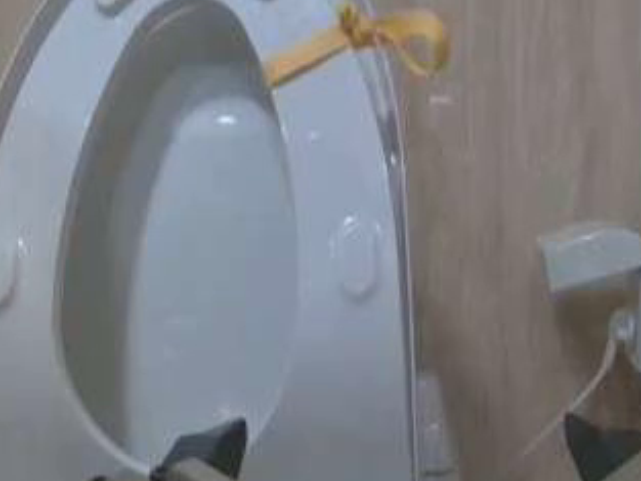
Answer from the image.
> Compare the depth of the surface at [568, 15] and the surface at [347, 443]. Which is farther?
The surface at [568, 15].
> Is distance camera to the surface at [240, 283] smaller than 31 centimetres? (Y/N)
N.
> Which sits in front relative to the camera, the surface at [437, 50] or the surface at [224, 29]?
The surface at [437, 50].
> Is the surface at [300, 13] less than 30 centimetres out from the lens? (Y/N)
N.
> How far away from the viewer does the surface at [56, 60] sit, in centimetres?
54.5 centimetres.
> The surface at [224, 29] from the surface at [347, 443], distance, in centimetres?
26.5 centimetres.
